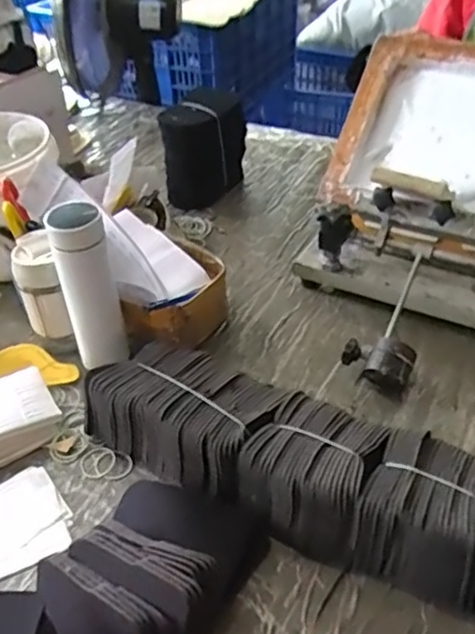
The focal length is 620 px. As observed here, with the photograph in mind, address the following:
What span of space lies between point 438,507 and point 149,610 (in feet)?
0.853

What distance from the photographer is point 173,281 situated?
0.847 meters

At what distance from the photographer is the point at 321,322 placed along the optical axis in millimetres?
885

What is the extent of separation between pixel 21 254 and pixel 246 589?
475 millimetres

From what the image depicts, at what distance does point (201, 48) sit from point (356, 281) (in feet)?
3.281

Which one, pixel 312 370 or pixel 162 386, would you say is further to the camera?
pixel 312 370

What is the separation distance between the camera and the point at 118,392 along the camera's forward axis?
2.223 ft

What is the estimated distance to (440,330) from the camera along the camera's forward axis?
0.846 metres

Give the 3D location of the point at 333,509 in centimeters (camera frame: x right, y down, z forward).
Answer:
(8.7, 17.5, 56.4)

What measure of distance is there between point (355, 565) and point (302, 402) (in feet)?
0.558

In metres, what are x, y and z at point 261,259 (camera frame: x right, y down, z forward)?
(0.039, -0.093, 0.997)

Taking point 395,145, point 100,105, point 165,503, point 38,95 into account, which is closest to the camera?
point 165,503

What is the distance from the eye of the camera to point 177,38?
155.8cm

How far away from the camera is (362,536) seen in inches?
22.31

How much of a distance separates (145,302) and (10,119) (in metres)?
0.417

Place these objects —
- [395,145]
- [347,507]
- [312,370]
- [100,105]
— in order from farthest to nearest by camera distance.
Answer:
[100,105] > [395,145] > [312,370] > [347,507]

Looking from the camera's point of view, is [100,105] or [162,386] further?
[100,105]

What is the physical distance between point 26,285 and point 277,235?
17.23 inches

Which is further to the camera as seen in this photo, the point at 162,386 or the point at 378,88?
the point at 378,88

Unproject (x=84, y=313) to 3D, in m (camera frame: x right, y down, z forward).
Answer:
(-0.196, -0.005, 0.795)

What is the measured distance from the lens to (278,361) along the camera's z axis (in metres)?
0.833

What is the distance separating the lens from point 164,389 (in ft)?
2.200

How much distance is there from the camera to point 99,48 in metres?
1.389
